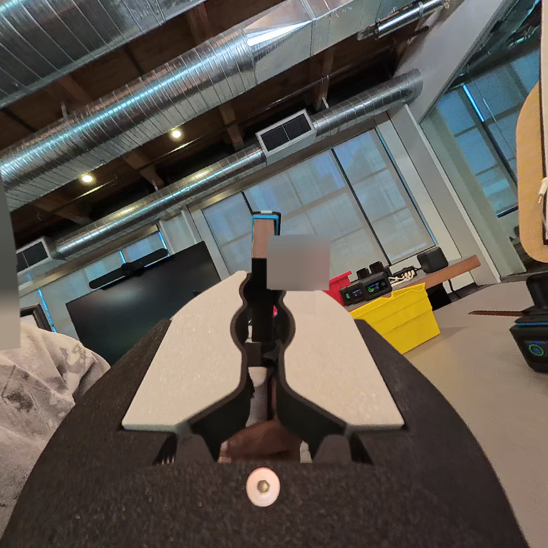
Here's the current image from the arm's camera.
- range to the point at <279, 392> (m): 0.07
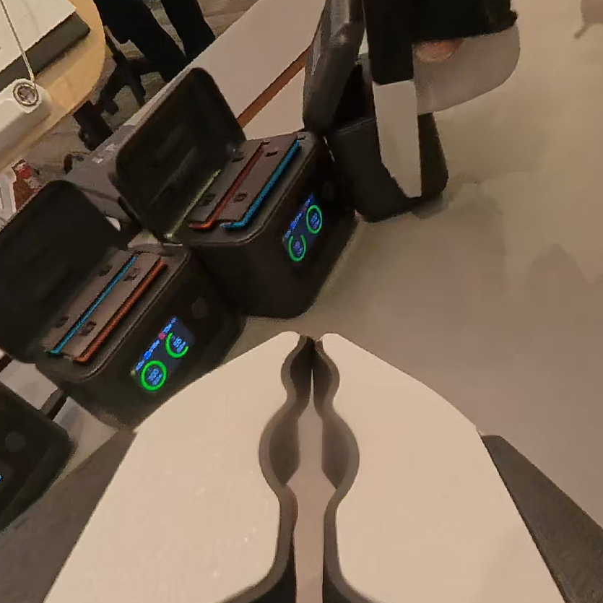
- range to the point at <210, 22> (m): 3.36
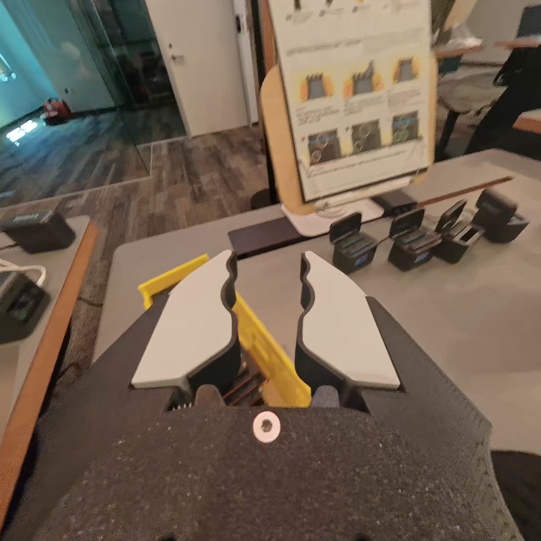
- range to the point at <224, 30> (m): 2.81
